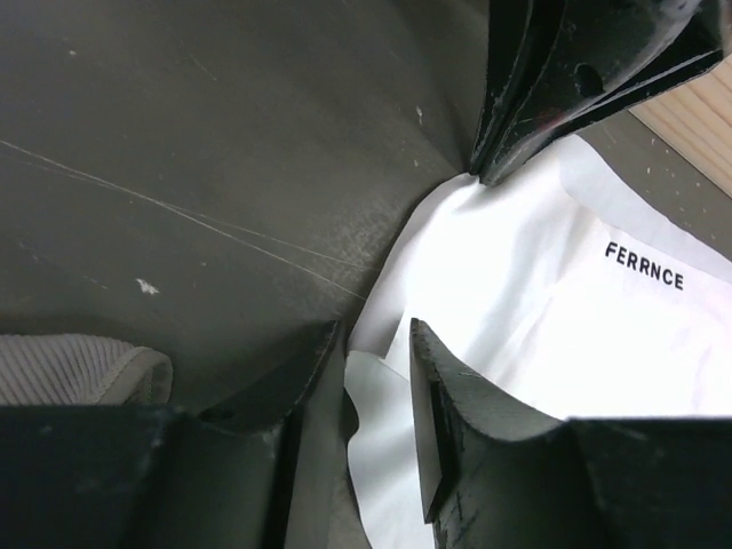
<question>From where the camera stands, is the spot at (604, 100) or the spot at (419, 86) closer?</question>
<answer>spot at (604, 100)</answer>
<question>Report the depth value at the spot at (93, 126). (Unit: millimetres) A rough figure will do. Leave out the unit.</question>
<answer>127</answer>
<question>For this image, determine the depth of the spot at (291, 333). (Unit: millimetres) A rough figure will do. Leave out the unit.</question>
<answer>147</answer>
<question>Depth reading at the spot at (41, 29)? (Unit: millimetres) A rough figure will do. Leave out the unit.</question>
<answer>123</answer>
